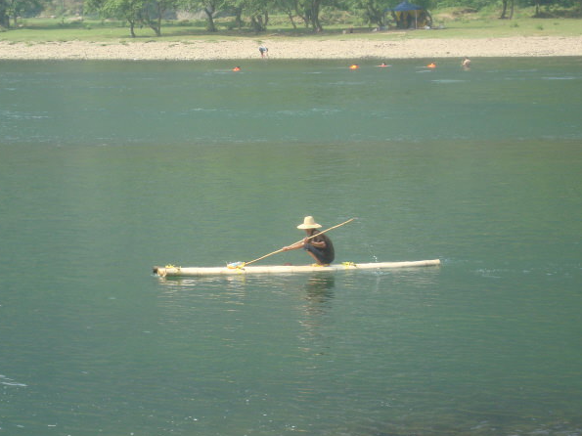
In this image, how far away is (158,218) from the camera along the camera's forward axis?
32590 mm

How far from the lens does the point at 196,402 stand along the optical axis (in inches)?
691

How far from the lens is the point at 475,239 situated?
1142 inches

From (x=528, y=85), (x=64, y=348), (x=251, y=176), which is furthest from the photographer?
(x=528, y=85)

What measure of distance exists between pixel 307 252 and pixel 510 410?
11661 millimetres

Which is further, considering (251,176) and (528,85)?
(528,85)

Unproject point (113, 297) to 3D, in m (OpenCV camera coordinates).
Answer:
(-4.24, 1.91, 23.91)

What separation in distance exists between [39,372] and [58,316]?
12.0 feet

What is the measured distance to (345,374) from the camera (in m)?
18.8

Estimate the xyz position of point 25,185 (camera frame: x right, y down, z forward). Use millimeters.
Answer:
(-10229, -1265, 38545)

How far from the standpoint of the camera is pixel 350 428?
53.5 ft

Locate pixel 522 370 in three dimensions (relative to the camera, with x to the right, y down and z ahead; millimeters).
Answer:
(4393, 2883, 18998)

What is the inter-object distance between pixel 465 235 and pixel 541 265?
3631 millimetres

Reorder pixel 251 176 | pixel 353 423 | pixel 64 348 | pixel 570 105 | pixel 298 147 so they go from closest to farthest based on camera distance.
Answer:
pixel 353 423, pixel 64 348, pixel 251 176, pixel 298 147, pixel 570 105

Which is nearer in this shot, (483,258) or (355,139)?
(483,258)

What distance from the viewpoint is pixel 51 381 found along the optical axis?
18.5 metres

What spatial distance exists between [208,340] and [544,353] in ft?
22.3

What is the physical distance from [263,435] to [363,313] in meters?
6.87

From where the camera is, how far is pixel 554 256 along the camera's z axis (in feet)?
88.8

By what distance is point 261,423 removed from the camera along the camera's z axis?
54.4ft

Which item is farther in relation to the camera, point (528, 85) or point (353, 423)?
point (528, 85)

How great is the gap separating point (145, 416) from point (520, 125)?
133ft

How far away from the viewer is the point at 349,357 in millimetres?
19752
